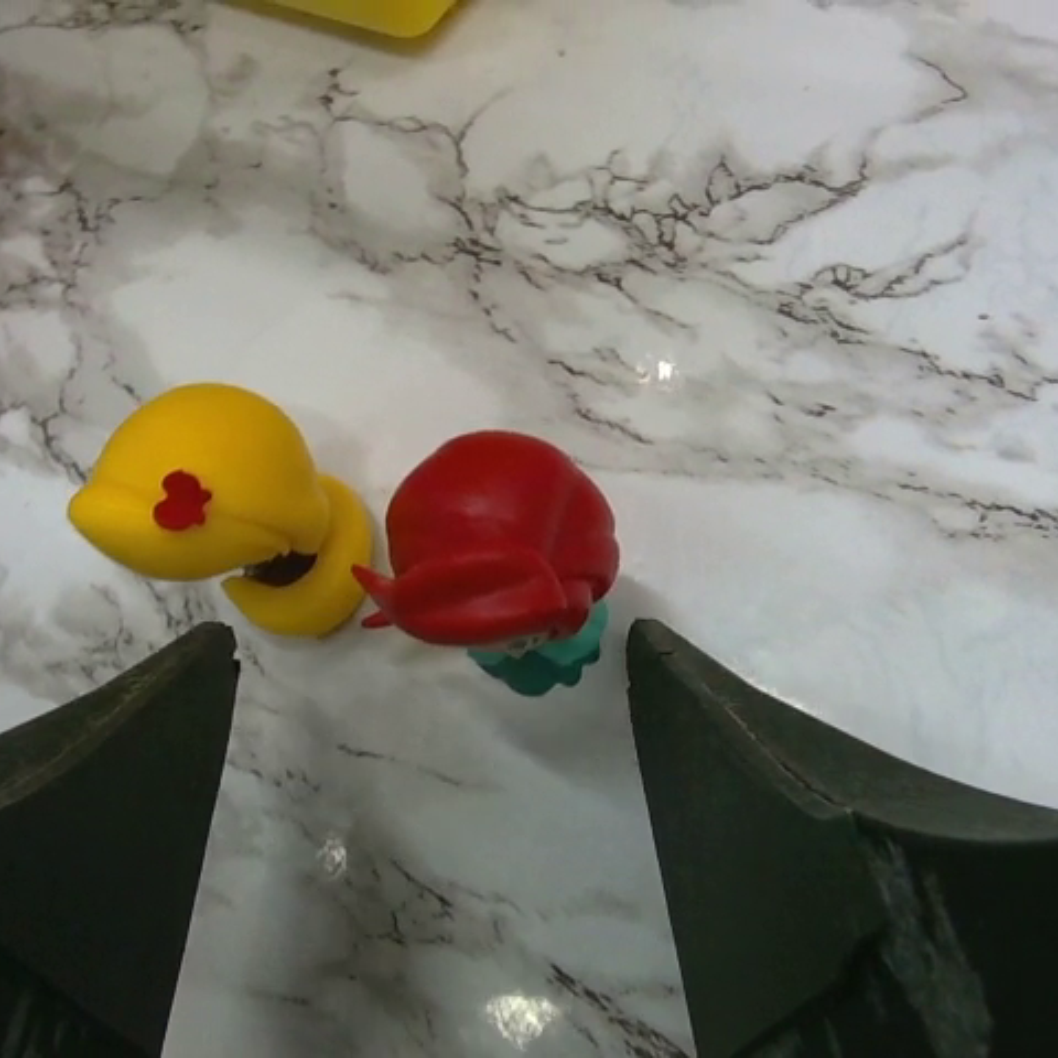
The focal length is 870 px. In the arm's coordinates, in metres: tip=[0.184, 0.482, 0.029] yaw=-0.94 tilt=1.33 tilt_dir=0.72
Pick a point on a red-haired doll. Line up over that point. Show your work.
Red-haired doll: pixel (505, 556)
Going straight down, the gripper lands at: (462, 672)
Error right in the picture ≈ 0.024 m
Error up in the picture ≈ 0.000 m
Picture right, in the arm's axes = (cos(yaw), sin(yaw)) = (cos(-0.94), sin(-0.94)) = (0.590, -0.808)
Picture up, in the arm's axes = (-sin(yaw), cos(yaw)) = (0.808, 0.590)
Move = error right × picture right + error up × picture up = 0.024 × (0.590, -0.808) + 0.000 × (0.808, 0.590) = (0.014, -0.019) m
Goal = tip + move = (0.184, 0.482) + (0.014, -0.019) = (0.198, 0.463) m
Distance to move = √(0.014² + (-0.019)²) = 0.024 m
Already lined up (within 0.02 m)? 0.024 ≥ 0.02, so no
